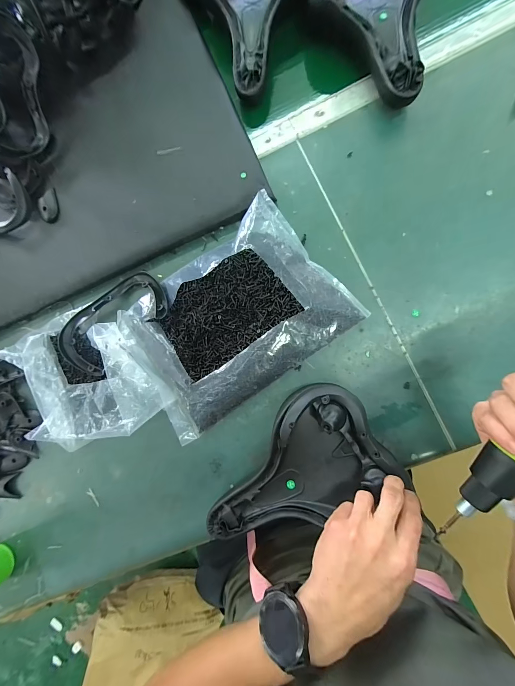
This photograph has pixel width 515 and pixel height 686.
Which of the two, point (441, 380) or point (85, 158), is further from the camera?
point (85, 158)

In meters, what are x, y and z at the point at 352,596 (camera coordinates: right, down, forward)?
(0.082, 0.220, 0.233)

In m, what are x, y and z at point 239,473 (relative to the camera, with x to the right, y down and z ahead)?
(-0.026, 0.190, 0.390)

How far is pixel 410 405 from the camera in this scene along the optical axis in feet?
1.184

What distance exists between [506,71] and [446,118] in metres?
0.095

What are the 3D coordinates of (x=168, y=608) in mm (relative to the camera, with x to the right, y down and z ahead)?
(-293, 875, 884)

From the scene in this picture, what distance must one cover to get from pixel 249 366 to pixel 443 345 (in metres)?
0.263

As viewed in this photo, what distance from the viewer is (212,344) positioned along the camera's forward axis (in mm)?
406

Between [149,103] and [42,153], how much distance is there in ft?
0.651

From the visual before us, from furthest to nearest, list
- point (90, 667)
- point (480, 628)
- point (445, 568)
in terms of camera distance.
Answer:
point (90, 667) → point (445, 568) → point (480, 628)

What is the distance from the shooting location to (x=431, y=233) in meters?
0.377

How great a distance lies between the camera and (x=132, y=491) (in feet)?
1.374

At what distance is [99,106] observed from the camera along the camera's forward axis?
1.516ft

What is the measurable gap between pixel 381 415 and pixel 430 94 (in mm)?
470

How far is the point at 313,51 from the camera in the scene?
1.443 feet

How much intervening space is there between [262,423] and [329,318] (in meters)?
0.176

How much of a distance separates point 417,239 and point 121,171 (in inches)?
18.80

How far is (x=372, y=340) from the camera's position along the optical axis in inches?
14.69

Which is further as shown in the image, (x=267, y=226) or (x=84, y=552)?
(x=84, y=552)

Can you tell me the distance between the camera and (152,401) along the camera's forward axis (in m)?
0.390

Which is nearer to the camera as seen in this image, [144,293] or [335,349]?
[335,349]

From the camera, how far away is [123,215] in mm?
436

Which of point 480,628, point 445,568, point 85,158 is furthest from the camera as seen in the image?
point 85,158
